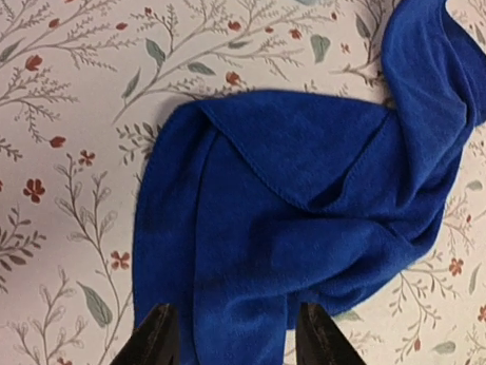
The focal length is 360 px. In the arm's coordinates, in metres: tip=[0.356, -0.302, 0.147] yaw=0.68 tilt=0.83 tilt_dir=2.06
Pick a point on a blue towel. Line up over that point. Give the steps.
Blue towel: pixel (286, 199)
Where the gripper would land: (197, 291)
Error right in the image ≈ 0.063 m
Error up in the image ≈ 0.064 m
Image right, in the arm's axes = (cos(yaw), sin(yaw)) = (cos(0.68), sin(0.68)) = (0.778, 0.629)
Image up, in the arm's axes = (-sin(yaw), cos(yaw)) = (-0.629, 0.778)
Move = error right × image right + error up × image up = 0.063 × (0.778, 0.629) + 0.064 × (-0.629, 0.778) = (0.009, 0.089) m
Goal = tip + move = (0.356, -0.302) + (0.009, 0.089) = (0.365, -0.213) m
Distance to move = √(0.009² + 0.089²) = 0.089 m
Lined up to begin with (within 0.02 m)? 0.089 ≥ 0.02, so no
